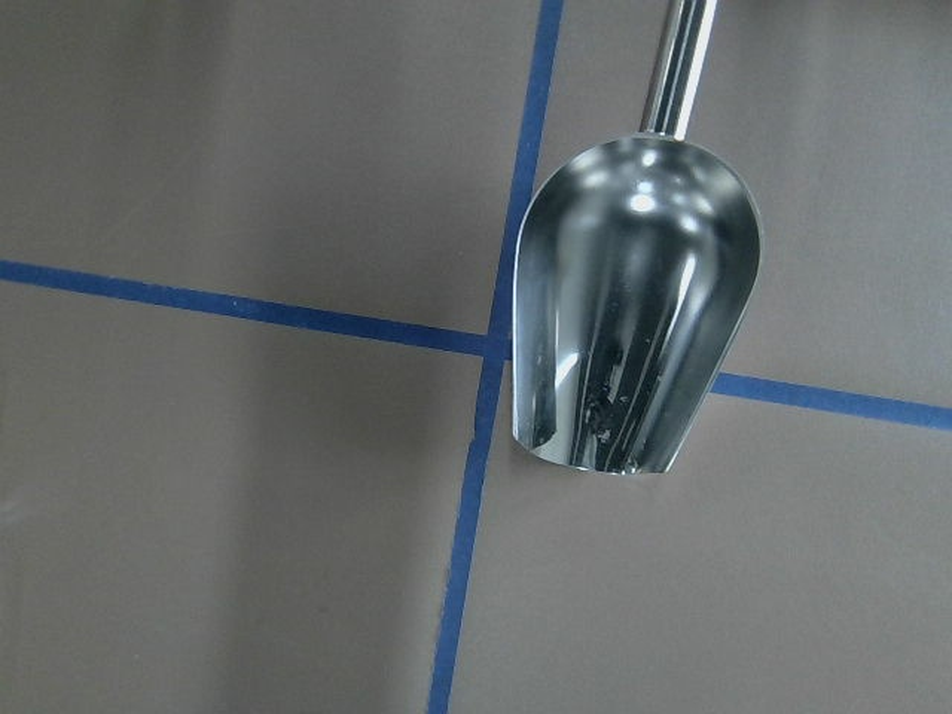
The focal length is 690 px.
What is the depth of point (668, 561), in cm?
32.3
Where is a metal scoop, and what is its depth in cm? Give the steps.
Pixel: (632, 305)
Edges: (623, 473), (649, 84)
Size in the image = √((649 - 623)² + (473 - 84)²) = 390 px
Actual size ≈ 17.5 cm
Depth = focal length · actual size / size in the image = 690 · 17.5 / 390 = 31.0 cm
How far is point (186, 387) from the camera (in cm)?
33.5
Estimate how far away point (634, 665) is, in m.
0.327
